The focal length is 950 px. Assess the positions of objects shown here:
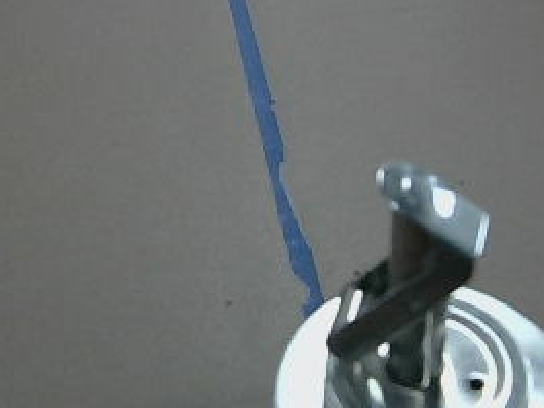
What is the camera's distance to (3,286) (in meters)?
0.40

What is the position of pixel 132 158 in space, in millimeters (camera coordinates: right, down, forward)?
(-67, -22, 454)

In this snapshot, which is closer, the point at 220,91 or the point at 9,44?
the point at 220,91

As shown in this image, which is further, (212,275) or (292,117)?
(292,117)

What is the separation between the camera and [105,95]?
1.602ft

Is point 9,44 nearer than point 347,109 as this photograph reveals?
No

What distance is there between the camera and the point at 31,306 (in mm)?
390

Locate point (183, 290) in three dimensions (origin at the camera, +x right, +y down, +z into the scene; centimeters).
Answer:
(-3.7, 3.6, 39.4)

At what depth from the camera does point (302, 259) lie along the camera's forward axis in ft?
1.33

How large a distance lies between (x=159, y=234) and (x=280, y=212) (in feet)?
0.18

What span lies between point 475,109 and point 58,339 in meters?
0.23

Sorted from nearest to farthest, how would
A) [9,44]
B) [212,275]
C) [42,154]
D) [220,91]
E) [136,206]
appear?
[212,275]
[136,206]
[42,154]
[220,91]
[9,44]

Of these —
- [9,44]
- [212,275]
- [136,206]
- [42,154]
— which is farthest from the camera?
[9,44]

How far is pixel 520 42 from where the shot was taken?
0.51 meters

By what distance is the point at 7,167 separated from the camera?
17.78 inches

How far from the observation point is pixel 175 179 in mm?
442

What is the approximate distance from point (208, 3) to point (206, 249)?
195mm

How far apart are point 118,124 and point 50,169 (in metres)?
0.04

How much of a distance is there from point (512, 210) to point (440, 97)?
8.4 centimetres

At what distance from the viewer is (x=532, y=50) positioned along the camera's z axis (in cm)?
50.5

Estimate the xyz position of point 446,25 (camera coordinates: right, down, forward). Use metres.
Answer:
(0.097, -0.099, 0.524)

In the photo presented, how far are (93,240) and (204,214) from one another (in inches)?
1.97

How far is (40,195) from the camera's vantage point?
0.44 m
